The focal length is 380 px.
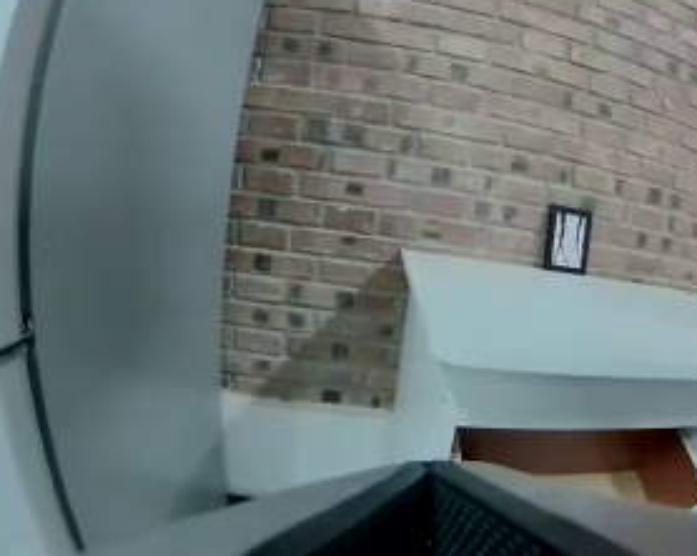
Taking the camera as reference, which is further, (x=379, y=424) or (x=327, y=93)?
(x=379, y=424)

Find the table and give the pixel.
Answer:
(663, 351)

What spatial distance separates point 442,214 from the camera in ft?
2.605

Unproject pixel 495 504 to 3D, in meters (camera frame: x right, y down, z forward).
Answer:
(0.031, 0.052, 0.073)

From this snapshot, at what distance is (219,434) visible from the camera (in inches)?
34.02

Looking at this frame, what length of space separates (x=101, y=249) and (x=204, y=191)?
0.278m

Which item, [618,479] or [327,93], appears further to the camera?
[327,93]

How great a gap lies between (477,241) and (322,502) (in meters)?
0.786

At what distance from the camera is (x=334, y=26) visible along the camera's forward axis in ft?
2.419

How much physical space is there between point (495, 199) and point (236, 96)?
0.574 metres

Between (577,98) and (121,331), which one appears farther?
(577,98)

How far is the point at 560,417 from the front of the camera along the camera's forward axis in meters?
0.275

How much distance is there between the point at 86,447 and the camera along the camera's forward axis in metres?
0.373

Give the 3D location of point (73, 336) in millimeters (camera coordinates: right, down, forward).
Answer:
(-280, 58, 354)

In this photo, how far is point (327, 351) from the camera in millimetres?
868

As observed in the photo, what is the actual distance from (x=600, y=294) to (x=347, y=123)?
0.602 m

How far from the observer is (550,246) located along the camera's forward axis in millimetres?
766

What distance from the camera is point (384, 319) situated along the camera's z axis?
84.5 centimetres
